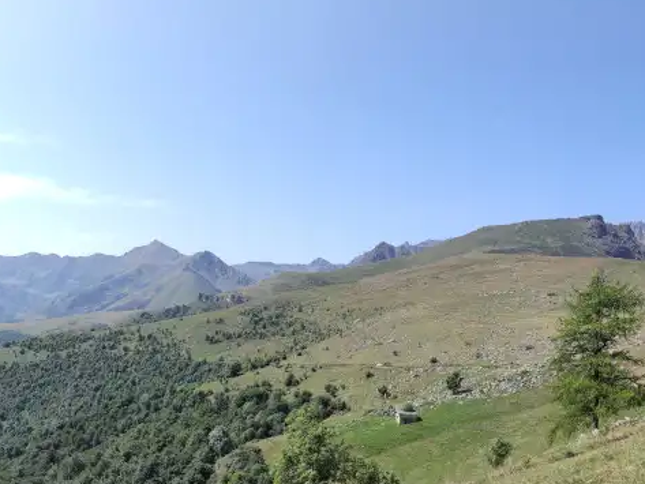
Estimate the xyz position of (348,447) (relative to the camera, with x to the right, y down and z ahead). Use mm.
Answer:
(962, 11284, 48743)

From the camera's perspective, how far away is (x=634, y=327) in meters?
46.1

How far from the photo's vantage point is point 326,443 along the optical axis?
155ft

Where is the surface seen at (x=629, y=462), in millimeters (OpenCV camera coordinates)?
(10713, 8041, 33718)

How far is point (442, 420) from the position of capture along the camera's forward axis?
7105 centimetres

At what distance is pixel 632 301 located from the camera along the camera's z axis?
47.5 metres

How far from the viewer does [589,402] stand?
4529 cm

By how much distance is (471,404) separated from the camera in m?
73.8

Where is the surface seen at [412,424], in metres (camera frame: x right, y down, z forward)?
(6.48, 14.67, 72.10)

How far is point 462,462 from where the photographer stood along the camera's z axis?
2279 inches

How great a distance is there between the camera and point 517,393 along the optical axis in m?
73.4

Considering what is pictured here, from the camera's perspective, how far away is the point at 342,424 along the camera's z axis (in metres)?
79.9
